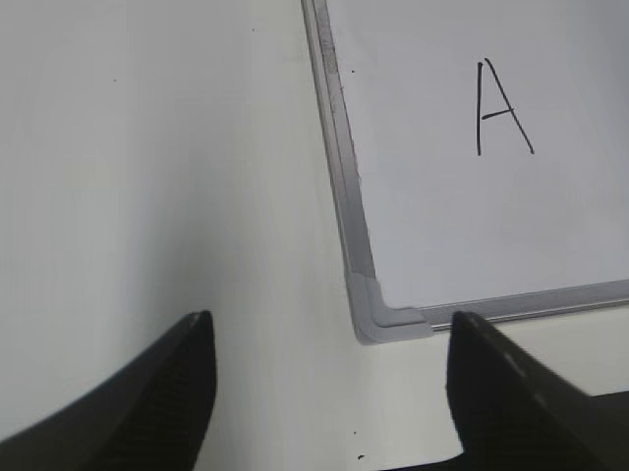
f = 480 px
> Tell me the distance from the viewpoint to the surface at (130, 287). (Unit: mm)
333 millimetres
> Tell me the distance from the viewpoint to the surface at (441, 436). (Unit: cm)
30.5 centimetres
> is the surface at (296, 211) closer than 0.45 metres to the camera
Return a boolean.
true
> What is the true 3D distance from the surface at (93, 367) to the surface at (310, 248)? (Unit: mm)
161 millimetres
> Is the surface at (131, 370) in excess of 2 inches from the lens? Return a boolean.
true
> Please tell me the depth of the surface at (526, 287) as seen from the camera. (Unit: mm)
332 millimetres
